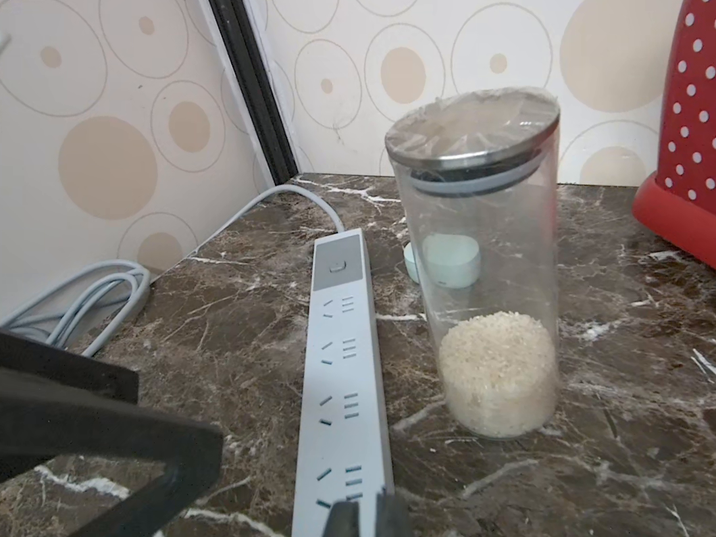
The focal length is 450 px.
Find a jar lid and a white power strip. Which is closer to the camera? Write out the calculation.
Jar lid: at (484, 128), depth: about 16.8 cm
White power strip: at (344, 463), depth: about 21.7 cm
Comparison: 16.8 < 21.7
Answer: jar lid
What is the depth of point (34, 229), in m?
0.453
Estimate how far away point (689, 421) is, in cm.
22.5
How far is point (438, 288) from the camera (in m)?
0.205
